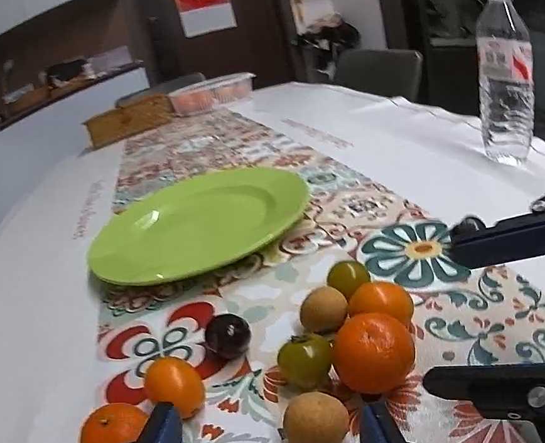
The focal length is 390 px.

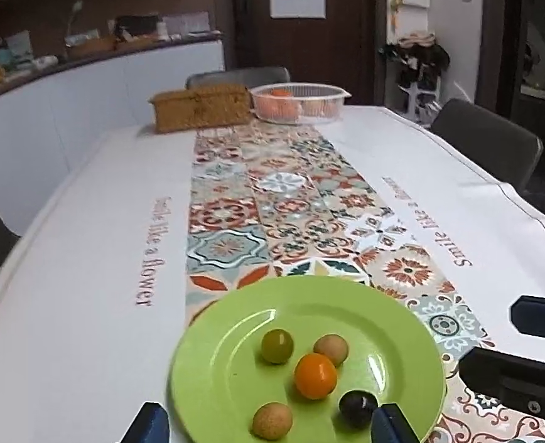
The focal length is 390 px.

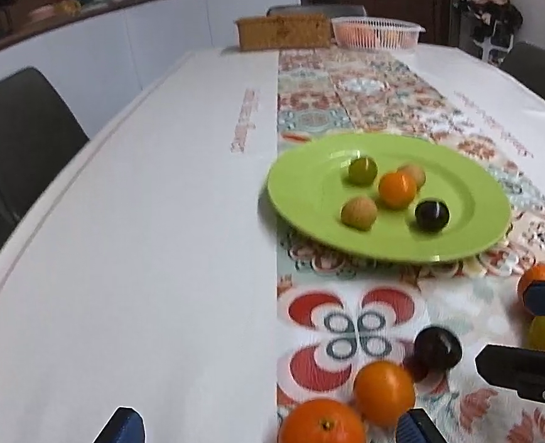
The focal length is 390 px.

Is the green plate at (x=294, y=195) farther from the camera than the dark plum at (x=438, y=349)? yes
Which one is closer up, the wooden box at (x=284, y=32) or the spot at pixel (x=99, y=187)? the spot at pixel (x=99, y=187)
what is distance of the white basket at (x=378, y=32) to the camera 96.6 centimeters
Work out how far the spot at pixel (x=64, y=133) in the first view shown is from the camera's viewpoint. 183.5 centimeters
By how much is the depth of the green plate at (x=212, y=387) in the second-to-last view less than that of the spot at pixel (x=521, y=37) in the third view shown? 142.7 centimeters
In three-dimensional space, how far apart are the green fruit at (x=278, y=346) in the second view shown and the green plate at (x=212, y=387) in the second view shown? 6.2 centimeters
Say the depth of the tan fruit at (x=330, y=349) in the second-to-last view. 29.0 centimeters
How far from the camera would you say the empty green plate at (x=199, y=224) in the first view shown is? 37.7 centimeters
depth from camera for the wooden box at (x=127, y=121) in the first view 106.4 centimeters
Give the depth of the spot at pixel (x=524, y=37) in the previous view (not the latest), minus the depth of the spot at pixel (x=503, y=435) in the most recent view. 135.6 centimeters
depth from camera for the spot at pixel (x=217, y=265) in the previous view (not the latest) 44.5 centimeters
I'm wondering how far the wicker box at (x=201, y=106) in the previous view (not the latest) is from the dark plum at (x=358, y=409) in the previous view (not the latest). 89.2 centimeters
